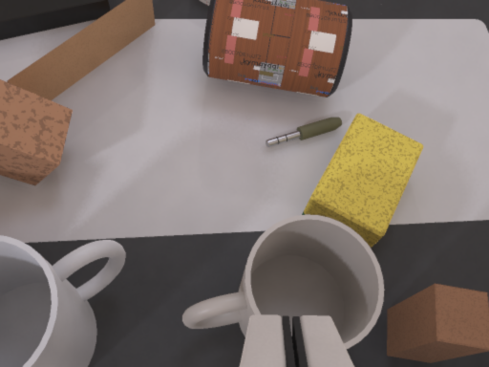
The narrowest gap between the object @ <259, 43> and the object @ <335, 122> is 1.7 cm.
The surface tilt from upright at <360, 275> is 0 deg.
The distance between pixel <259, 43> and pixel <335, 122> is 9.2 cm.
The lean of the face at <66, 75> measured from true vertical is 0 deg.
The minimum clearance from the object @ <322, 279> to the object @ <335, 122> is 8.8 cm.
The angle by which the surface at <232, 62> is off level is 78 deg.
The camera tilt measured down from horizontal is 64 deg.
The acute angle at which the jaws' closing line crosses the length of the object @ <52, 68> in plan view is 50 deg.
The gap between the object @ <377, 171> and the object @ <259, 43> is 2.8 cm.
